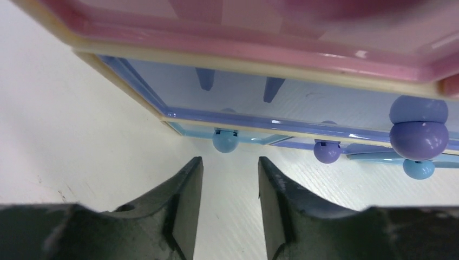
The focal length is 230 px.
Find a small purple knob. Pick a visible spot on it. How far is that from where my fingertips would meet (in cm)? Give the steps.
Where the fingertips would meet: pixel (230, 160), depth ≈ 14.9 cm
Small purple knob: pixel (327, 150), depth ≈ 16.4 cm
Forward = object depth - fingertip depth = 16.4 - 14.9 = 1.5 cm
Right of the fingertips ≈ 6.8 cm
Down from the fingertips ≈ -0.5 cm
Distance = sqrt(forward^2 + right^2 + down^2) = sqrt(1.5^2 + 6.8^2 + (-0.5)^2) = 7.0 cm
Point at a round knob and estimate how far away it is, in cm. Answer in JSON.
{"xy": [419, 170], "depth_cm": 17.0}
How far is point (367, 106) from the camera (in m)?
0.084
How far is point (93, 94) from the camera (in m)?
0.202
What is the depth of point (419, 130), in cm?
8.9
